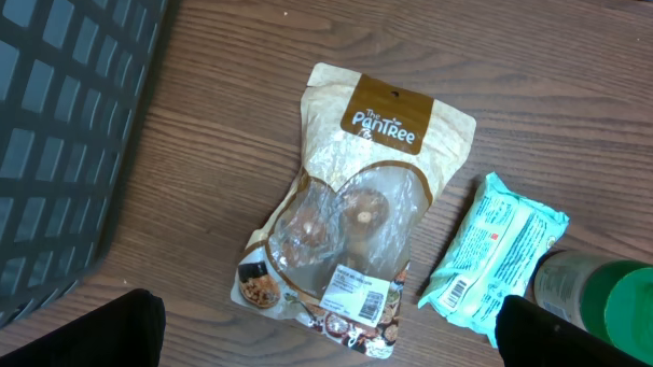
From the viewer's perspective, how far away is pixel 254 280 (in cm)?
28.4

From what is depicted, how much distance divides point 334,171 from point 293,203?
0.140ft

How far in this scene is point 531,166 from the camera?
0.315 metres

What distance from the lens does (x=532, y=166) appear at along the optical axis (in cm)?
31.5

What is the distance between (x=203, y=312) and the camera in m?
0.311

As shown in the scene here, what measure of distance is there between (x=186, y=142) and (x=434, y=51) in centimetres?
24.3

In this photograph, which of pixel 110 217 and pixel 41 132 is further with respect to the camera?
pixel 110 217

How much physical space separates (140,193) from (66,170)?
0.350 feet

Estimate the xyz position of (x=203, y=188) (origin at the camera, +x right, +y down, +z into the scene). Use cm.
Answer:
(-11.2, 0.5, 31.8)

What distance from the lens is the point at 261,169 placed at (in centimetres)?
31.8

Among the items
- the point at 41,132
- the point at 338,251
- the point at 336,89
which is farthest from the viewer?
the point at 336,89

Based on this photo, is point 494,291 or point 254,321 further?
point 254,321

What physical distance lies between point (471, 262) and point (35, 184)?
0.997ft

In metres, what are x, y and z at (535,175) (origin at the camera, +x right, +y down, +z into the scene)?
(0.188, -0.007, 0.314)

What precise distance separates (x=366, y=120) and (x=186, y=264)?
204 millimetres

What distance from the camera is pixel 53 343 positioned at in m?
0.063

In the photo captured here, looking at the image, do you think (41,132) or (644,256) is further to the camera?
(644,256)

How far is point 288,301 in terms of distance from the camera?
28.4 centimetres

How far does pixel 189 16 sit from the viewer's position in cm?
32.9

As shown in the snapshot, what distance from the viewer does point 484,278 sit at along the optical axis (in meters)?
0.286

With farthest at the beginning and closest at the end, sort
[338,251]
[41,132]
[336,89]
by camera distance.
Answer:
1. [336,89]
2. [338,251]
3. [41,132]

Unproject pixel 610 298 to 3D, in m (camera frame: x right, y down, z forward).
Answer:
(0.185, 0.075, 0.225)

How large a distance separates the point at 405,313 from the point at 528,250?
0.115 metres
